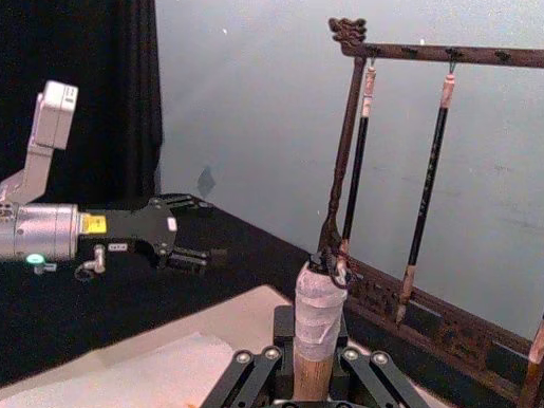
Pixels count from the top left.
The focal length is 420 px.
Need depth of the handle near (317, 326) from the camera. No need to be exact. Approx. 119 millimeters.
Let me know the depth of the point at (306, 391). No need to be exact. Approx. 135 millimeters.
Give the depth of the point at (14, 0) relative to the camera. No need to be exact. Approx. 823 millimeters.
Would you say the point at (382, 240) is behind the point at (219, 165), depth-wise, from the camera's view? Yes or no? No.
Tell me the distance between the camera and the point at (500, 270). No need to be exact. Approx. 509 millimeters.
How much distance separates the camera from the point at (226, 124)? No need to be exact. Approx. 862 millimeters.
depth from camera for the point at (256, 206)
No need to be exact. Approx. 833 millimeters.
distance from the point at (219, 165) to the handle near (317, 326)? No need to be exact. Approx. 804 millimeters.
